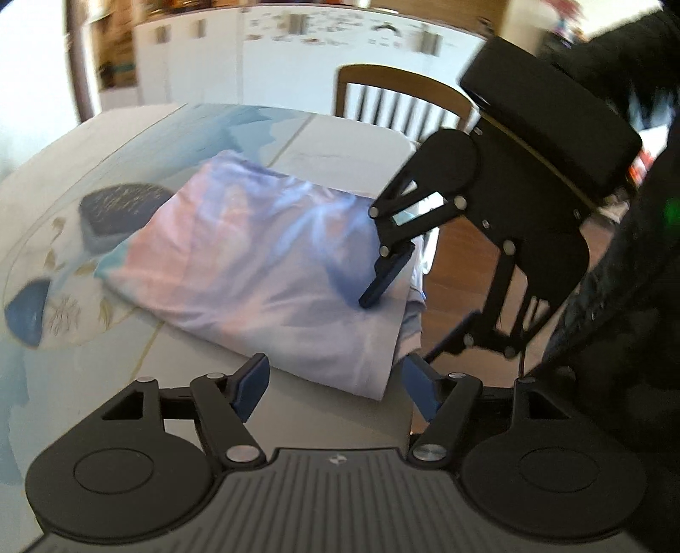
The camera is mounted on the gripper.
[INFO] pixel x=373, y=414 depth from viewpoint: 19 centimetres
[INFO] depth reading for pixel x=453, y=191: 17 centimetres
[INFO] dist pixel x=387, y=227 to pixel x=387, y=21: 196 centimetres
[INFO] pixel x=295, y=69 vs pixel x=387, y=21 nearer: pixel x=387, y=21
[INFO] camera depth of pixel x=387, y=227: 21 centimetres
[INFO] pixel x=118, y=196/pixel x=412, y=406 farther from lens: pixel x=118, y=196
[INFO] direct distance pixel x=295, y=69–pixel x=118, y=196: 193 centimetres
